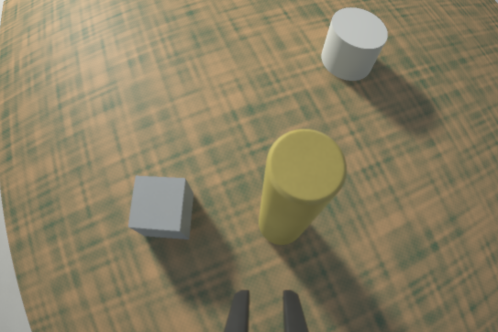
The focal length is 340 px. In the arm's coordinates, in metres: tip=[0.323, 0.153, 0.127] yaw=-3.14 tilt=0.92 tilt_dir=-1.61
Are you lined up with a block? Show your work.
Block: pixel (161, 207)
Where the gripper would land if it went straight down: (261, 293)
Offset right in the picture: about -0.042 m
Offset up in the picture: about 0.033 m
Picture right, in the arm's axes = (cos(yaw), sin(yaw)) = (cos(-3.14), sin(-3.14)) = (-1.000, -0.002)
Picture up, in the arm's axes = (-sin(yaw), cos(yaw)) = (0.002, -1.000)
Move = offset right * picture right + offset up * picture up = -0.042 * (-1.000, -0.002) + 0.033 * (0.002, -1.000) = (0.042, -0.033) m
New position = tip + move = (0.323, 0.153) + (0.042, -0.033) = (0.365, 0.120) m
Length of the move = sqrt(0.042^2 + (-0.033)^2) = 0.053 m
Lined up (within 0.02 m)? 0.053 >= 0.02, so no
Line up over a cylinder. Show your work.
Cylinder: pixel (299, 183)
Where the gripper would land if it went straight down: (261, 293)
Offset right in the picture: about 0.006 m
Offset up in the picture: about 0.027 m
Picture right, in the arm's axes = (cos(yaw), sin(yaw)) = (cos(-3.14), sin(-3.14)) = (-1.000, -0.002)
Picture up, in the arm's axes = (-sin(yaw), cos(yaw)) = (0.002, -1.000)
Move = offset right * picture right + offset up * picture up = 0.006 * (-1.000, -0.002) + 0.027 * (0.002, -1.000) = (-0.006, -0.027) m
New position = tip + move = (0.323, 0.153) + (-0.006, -0.027) = (0.317, 0.126) m
Length of the move = sqrt((-0.006)^2 + (-0.027)^2) = 0.028 m
Already lined up (within 0.02 m)? 0.028 >= 0.02, so no
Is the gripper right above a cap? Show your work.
Cap: pixel (353, 43)
Where the gripper would land if it went straight down: (261, 293)
Offset right in the picture: about 0.043 m
Offset up in the picture: about 0.116 m
Picture right, in the arm's axes = (cos(yaw), sin(yaw)) = (cos(-3.14), sin(-3.14)) = (-1.000, -0.002)
Picture up, in the arm's axes = (-sin(yaw), cos(yaw)) = (0.002, -1.000)
Move = offset right * picture right + offset up * picture up = 0.043 * (-1.000, -0.002) + 0.116 * (0.002, -1.000) = (-0.043, -0.116) m
New position = tip + move = (0.323, 0.153) + (-0.043, -0.116) = (0.280, 0.037) m
Length of the move = sqrt((-0.043)^2 + (-0.116)^2) = 0.124 m
Lined up (within 0.02 m)? 0.124 >= 0.02, so no
